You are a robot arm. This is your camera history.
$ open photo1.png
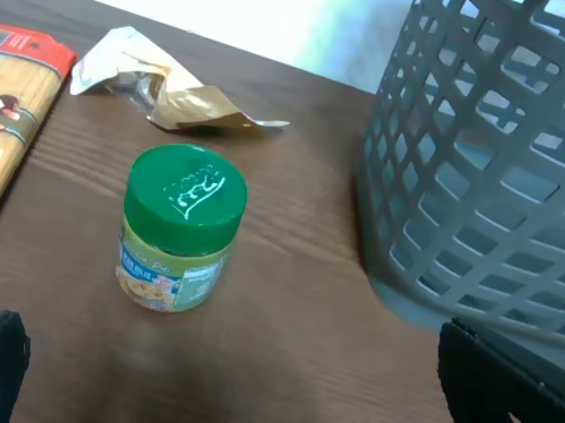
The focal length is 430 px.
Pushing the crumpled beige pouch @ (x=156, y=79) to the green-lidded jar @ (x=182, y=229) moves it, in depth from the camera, closer
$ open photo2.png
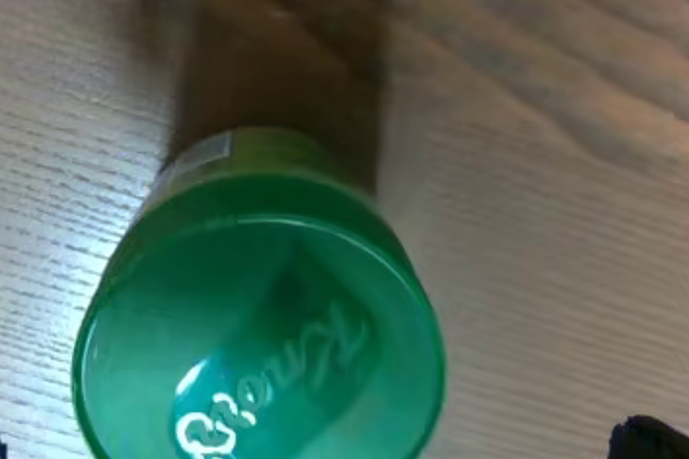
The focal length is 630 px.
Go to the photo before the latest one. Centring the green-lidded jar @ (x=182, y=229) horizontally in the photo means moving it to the right.
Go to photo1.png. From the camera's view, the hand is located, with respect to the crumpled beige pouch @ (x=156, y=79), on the right.
